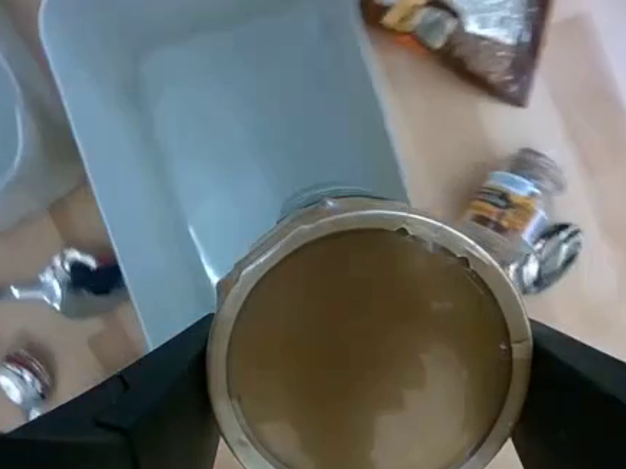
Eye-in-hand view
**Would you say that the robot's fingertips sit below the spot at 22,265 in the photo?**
yes

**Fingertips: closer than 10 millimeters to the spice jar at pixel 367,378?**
no

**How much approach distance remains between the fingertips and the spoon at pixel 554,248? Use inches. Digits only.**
6.6

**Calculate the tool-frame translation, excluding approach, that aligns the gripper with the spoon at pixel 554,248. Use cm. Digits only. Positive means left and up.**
-12.7, -3.6

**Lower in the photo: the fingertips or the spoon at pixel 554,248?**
the fingertips

